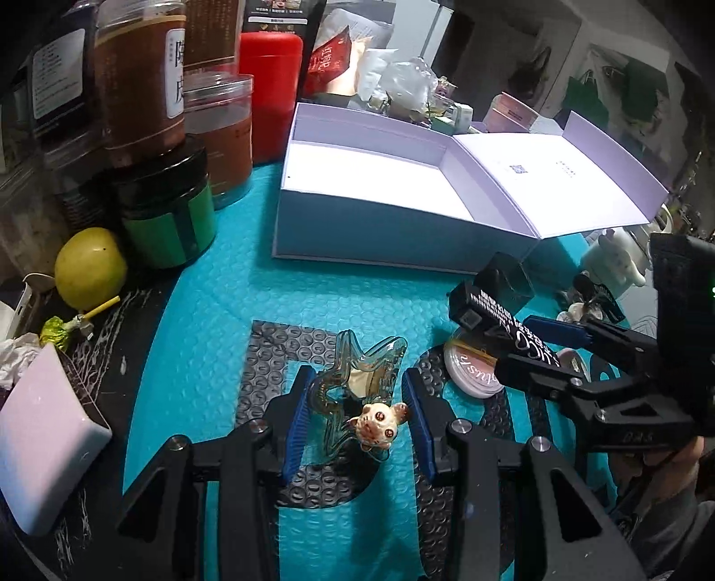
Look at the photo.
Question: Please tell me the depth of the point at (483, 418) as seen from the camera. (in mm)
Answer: Roughly 156 mm.

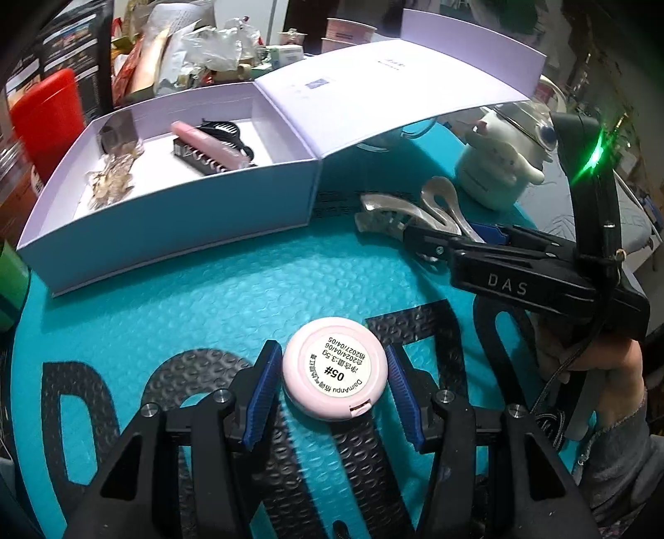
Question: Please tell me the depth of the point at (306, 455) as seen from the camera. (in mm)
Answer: Roughly 105 mm.

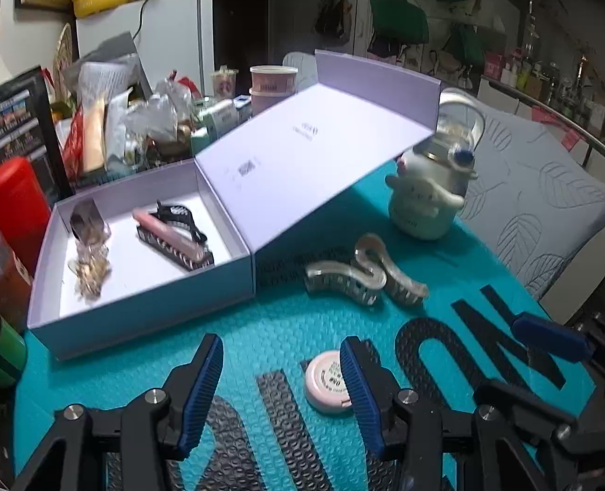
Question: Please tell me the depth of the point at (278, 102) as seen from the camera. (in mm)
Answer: Roughly 461 mm.

